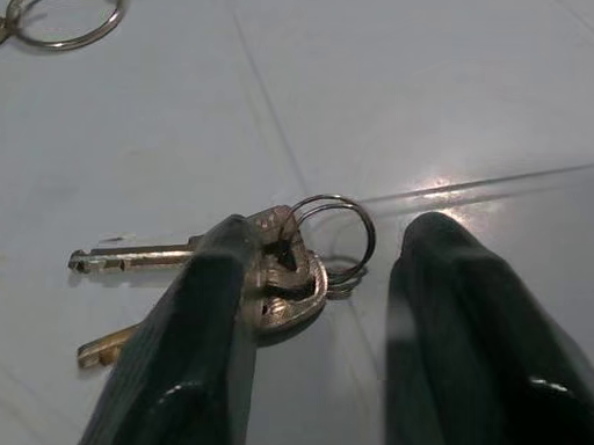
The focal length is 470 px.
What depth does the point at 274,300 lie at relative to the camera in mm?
103

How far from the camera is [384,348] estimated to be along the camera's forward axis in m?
0.096

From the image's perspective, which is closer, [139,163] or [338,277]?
[338,277]

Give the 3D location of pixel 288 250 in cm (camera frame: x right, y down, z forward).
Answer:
(-0.2, 0.7, 11.3)

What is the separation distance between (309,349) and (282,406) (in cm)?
1.2

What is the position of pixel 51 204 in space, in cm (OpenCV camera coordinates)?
(-6.3, -0.5, 12.0)

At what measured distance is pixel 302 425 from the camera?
3.49 inches

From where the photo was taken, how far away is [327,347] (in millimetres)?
97

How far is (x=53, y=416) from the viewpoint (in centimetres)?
9.2

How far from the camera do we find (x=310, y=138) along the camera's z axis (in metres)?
0.128

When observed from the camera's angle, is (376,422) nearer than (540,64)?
Yes

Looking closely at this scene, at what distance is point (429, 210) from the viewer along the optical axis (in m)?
0.114

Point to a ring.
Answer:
[371,239]

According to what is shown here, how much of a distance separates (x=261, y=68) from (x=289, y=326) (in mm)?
84

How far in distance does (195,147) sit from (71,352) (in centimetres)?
5.9

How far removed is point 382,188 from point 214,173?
0.043m

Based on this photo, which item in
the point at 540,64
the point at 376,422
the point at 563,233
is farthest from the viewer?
the point at 540,64

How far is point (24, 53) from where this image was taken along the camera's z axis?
0.505ft
